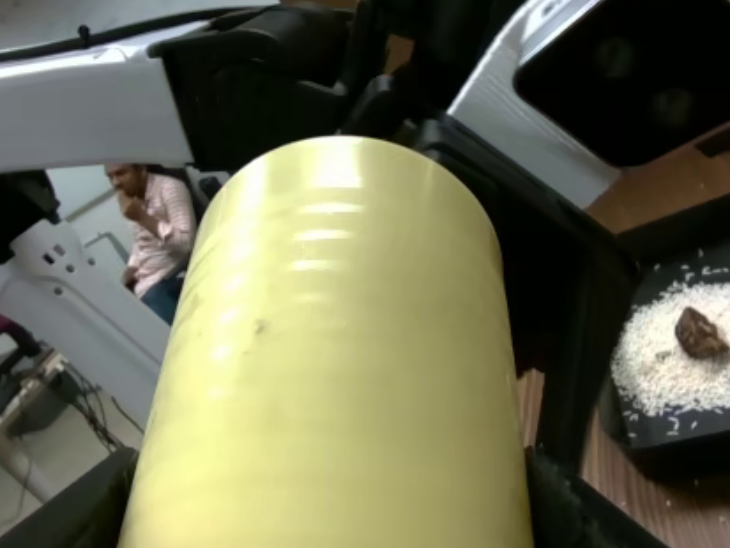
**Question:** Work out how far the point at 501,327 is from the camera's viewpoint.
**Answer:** Roughly 98 mm.

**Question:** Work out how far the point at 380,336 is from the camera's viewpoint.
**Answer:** Roughly 80 mm.

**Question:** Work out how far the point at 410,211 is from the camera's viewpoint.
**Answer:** Roughly 95 mm.

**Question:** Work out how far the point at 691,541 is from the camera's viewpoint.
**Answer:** Roughly 358 mm.

